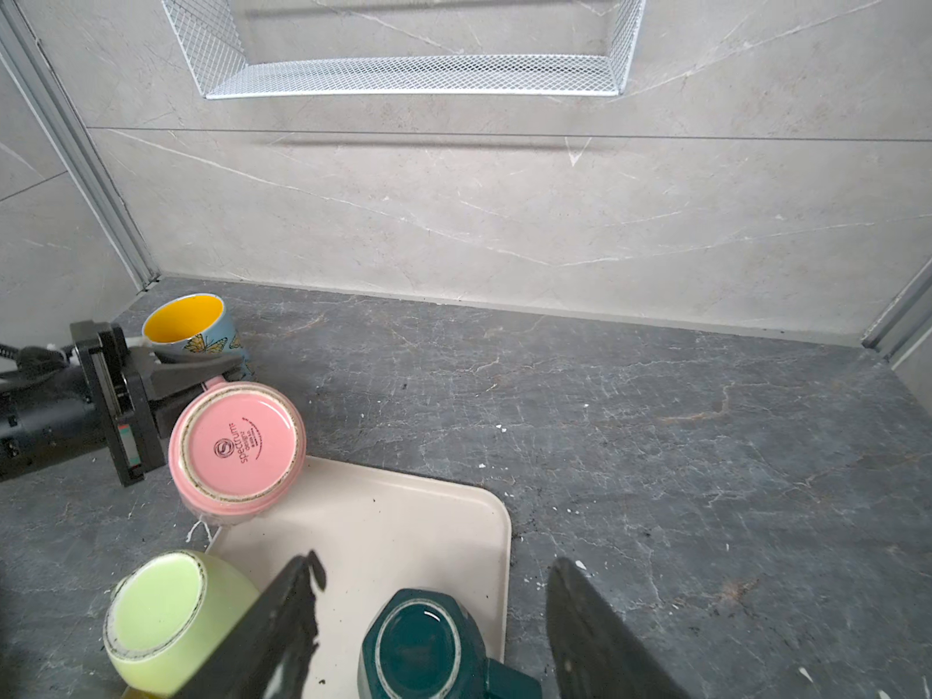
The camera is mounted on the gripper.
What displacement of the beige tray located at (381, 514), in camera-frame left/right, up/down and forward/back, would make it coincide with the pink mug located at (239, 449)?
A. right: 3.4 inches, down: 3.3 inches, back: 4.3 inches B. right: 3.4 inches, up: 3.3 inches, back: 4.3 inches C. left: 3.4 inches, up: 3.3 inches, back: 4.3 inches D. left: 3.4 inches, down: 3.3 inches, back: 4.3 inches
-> C.
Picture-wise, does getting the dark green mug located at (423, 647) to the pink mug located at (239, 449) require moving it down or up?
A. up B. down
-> A.
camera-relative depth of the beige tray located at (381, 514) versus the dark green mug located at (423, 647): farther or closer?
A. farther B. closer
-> A.
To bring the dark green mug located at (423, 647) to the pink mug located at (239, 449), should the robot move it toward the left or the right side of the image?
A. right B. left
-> B.
